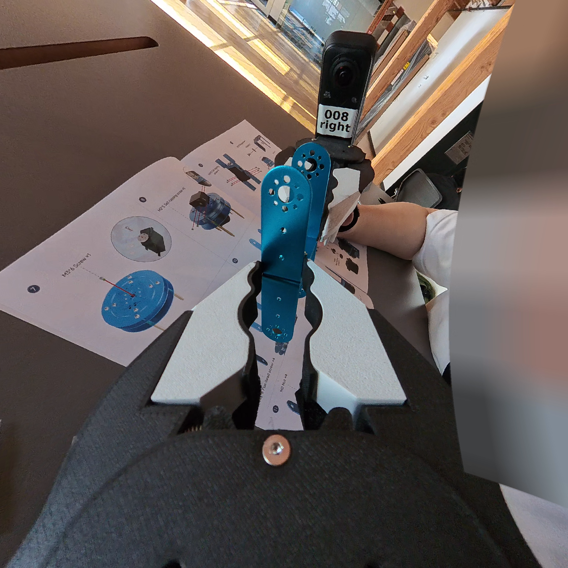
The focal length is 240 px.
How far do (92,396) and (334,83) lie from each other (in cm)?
30.2

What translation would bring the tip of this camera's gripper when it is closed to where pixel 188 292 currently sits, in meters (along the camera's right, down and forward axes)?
(-0.075, 0.021, 0.036)

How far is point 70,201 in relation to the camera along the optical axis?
0.583ft

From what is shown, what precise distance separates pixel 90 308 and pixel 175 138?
230mm

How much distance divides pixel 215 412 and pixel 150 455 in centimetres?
1.5

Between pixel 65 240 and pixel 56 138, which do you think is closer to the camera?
pixel 65 240

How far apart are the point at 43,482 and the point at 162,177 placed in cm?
21.9

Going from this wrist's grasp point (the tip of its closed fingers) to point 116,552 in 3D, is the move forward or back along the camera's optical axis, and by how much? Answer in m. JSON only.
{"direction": "back", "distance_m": 0.114}

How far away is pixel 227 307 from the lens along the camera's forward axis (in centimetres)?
9.6

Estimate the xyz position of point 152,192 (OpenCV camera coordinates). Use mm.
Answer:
(-115, -80, 208)

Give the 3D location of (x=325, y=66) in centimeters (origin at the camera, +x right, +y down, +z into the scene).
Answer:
(3.7, -19.1, 21.0)

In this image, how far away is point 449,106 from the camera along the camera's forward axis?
1899mm

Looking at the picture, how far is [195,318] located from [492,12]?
723.9 cm

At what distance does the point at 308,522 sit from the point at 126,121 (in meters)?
0.346

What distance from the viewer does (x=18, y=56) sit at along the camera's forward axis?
0.221 meters

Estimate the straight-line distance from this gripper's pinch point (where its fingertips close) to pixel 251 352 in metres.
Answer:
0.085

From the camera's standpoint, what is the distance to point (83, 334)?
5.60 inches

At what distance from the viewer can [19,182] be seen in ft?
0.544

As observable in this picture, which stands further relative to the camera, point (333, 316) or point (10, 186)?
point (10, 186)

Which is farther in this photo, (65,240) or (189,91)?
(189,91)

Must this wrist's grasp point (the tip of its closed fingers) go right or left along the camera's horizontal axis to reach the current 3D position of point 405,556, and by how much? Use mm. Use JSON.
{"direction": "right", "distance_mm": 20}

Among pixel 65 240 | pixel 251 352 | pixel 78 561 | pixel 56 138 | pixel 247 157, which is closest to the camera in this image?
pixel 78 561

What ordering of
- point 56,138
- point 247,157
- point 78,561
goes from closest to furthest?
point 78,561 → point 56,138 → point 247,157

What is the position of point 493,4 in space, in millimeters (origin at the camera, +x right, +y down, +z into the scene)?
(3784, -5064, 4314)

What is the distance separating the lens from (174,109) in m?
0.312

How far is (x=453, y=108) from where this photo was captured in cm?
190.2

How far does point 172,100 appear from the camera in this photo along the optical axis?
0.319 meters
